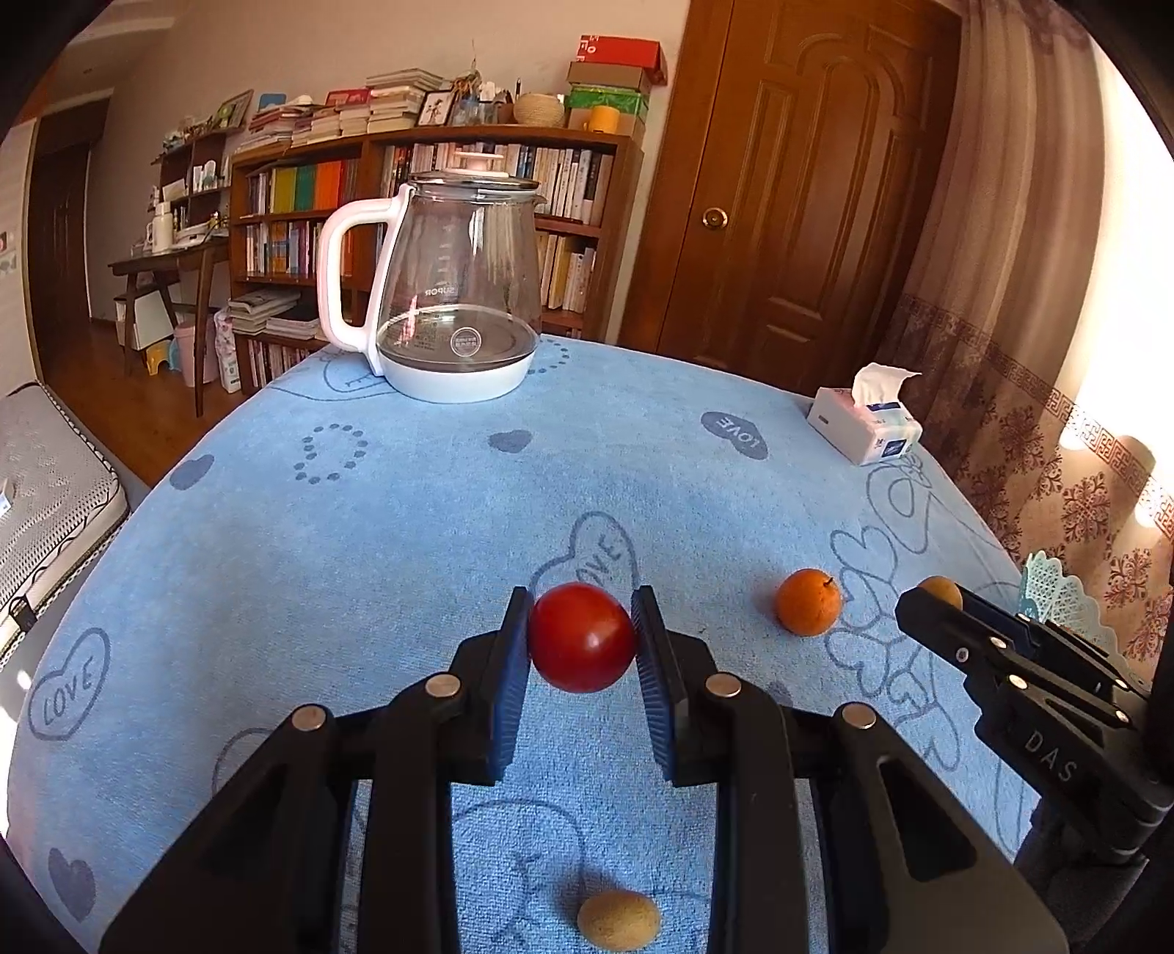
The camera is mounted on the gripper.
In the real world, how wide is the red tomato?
0.026 meters
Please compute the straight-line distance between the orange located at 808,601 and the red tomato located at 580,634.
0.174 meters
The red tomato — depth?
0.102 meters
